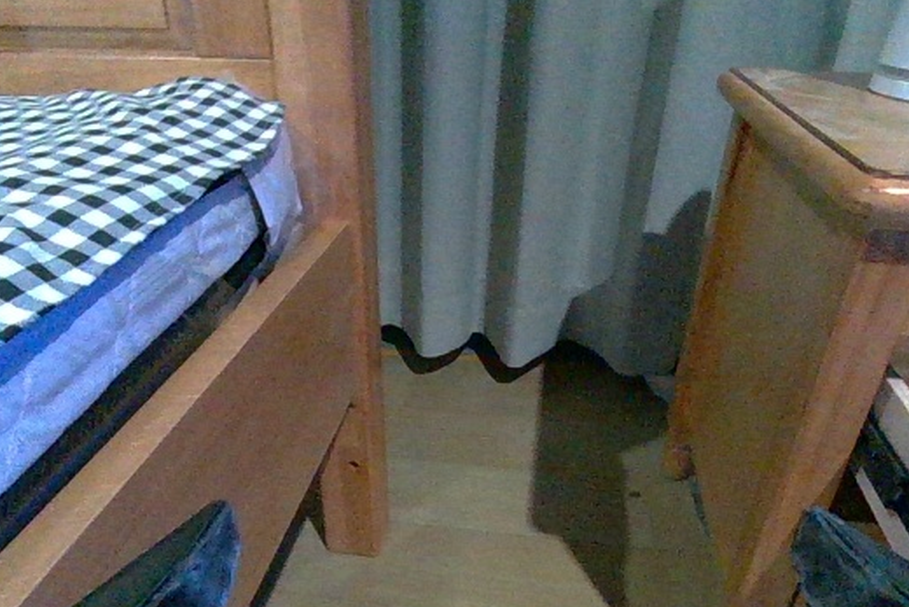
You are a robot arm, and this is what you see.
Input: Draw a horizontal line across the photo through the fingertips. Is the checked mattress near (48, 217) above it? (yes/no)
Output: Yes.
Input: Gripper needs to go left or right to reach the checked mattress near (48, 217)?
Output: Left for the checked mattress near (48, 217).
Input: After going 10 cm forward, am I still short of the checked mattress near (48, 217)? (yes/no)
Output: yes
